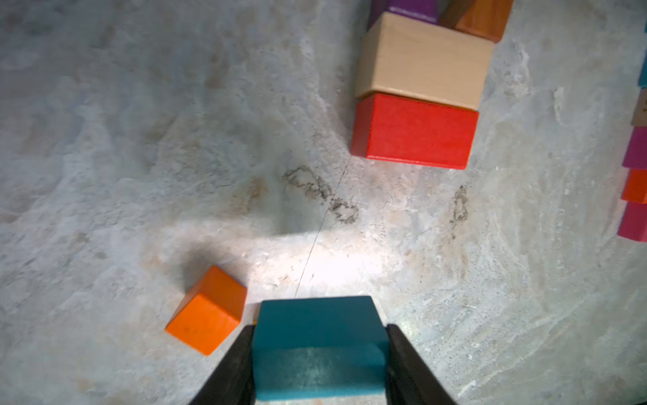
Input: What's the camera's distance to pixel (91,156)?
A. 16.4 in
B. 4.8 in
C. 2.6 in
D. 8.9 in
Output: B
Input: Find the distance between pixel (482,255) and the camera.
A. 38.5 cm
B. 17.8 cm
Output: B
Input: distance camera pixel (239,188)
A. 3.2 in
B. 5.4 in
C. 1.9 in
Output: B
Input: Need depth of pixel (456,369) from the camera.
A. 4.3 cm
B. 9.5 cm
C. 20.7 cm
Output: C
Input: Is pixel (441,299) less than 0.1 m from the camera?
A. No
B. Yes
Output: A
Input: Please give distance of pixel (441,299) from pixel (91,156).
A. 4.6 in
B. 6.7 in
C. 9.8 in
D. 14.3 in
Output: C
